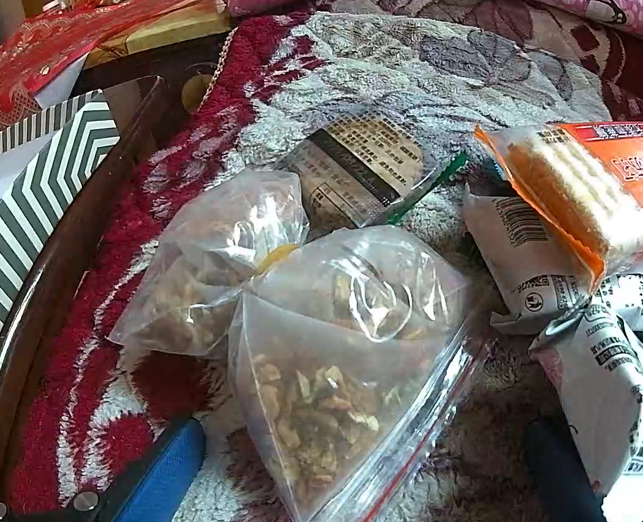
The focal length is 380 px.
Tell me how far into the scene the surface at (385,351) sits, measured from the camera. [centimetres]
Somewhere near 8.4 centimetres.

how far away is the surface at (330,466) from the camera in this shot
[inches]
I'd estimate 3.1 inches.

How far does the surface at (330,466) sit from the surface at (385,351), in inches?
1.2 inches or so.

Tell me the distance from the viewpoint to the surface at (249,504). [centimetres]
It's roughly 8.7 centimetres from the lens.

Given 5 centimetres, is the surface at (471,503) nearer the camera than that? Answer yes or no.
No.

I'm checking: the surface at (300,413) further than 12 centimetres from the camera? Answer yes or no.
No.

